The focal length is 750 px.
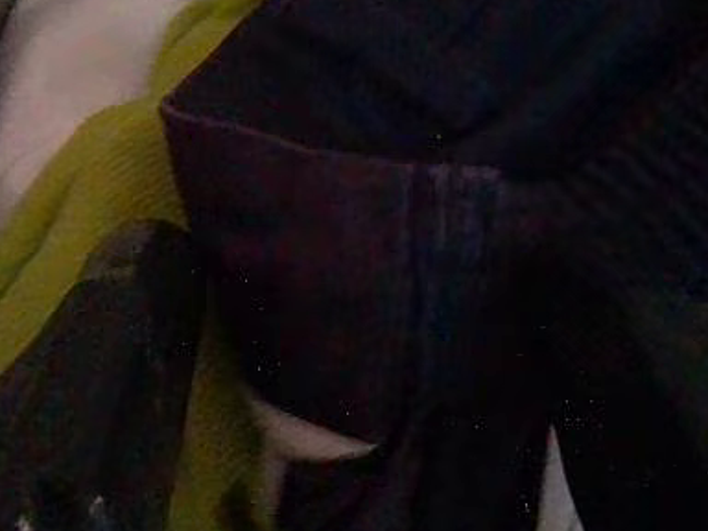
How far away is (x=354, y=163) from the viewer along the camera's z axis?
0.283 ft

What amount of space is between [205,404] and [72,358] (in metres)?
0.035

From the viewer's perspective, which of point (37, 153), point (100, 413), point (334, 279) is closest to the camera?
point (100, 413)

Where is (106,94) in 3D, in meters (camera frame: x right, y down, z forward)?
(-0.043, -0.029, 0.126)

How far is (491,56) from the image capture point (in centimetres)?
10.7

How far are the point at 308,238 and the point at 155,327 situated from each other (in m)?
0.022

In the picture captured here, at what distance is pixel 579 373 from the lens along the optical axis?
0.278ft

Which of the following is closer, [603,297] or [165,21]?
[603,297]

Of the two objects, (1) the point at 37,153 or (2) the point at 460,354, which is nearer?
(2) the point at 460,354

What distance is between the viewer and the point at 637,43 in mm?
108

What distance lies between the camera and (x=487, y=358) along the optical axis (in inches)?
3.79

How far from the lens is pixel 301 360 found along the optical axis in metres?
0.097

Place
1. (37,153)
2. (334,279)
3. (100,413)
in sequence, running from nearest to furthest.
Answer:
(100,413) → (334,279) → (37,153)

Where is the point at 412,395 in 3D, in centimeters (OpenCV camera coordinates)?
(0.7, 1.6, 9.5)

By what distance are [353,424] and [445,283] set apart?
23mm

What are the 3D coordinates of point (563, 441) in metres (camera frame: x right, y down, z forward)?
(0.024, 0.021, 0.091)

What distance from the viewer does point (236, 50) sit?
108mm

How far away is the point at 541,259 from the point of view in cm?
9.5

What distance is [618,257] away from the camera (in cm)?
9.3

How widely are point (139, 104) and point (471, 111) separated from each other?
0.164 feet

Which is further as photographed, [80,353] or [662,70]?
[662,70]
